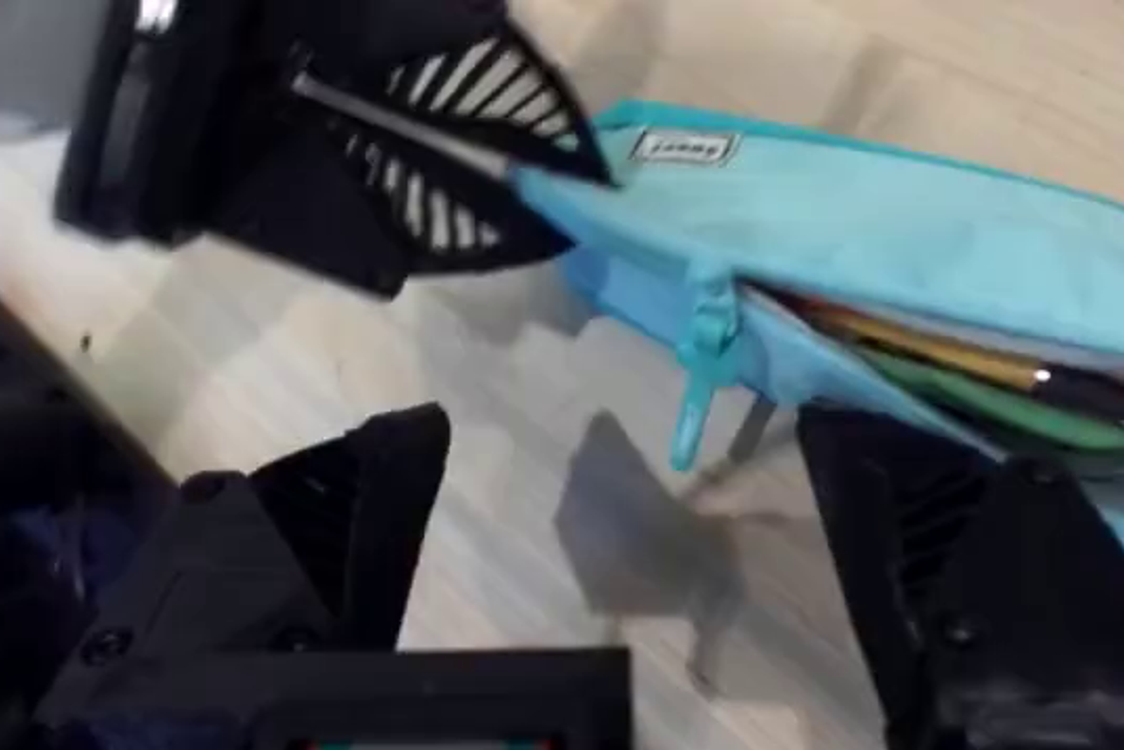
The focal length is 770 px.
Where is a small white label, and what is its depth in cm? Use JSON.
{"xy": [700, 148], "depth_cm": 24.7}
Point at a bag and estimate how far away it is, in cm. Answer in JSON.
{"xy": [998, 261], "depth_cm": 19.2}
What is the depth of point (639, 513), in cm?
30.2
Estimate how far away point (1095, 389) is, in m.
0.219
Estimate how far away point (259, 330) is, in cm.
36.3
